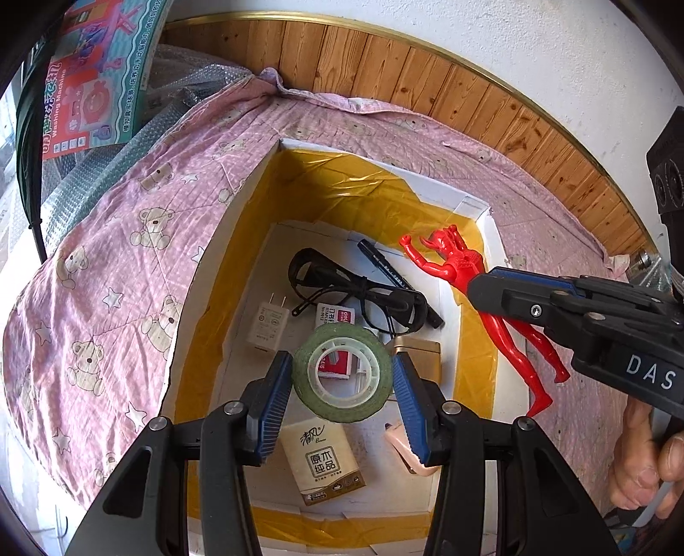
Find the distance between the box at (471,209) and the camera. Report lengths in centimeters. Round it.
about 24 cm
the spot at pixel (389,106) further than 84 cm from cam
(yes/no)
no
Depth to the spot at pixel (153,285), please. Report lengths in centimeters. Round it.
about 24 cm
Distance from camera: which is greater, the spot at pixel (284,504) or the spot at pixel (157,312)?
the spot at pixel (157,312)
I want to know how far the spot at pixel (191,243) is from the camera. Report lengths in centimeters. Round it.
about 27 cm
